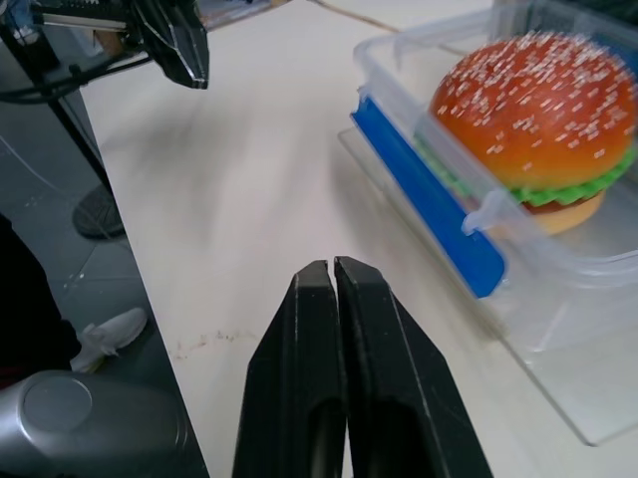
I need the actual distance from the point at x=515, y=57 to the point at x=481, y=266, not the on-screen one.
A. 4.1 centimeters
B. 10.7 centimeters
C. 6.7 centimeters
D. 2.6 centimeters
B.

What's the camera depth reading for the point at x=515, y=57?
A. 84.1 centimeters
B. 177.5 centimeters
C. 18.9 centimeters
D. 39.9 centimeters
C.

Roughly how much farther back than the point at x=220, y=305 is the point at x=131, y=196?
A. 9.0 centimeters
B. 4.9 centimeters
A.

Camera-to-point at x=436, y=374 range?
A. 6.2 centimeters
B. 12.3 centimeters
A.

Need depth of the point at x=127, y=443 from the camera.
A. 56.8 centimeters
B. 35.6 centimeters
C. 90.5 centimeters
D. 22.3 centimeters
B.

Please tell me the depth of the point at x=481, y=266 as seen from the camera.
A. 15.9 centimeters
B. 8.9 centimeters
A.

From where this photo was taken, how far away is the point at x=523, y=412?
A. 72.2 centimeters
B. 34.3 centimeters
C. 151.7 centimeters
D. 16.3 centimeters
D.

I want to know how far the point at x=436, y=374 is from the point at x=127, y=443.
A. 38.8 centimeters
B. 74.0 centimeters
A.

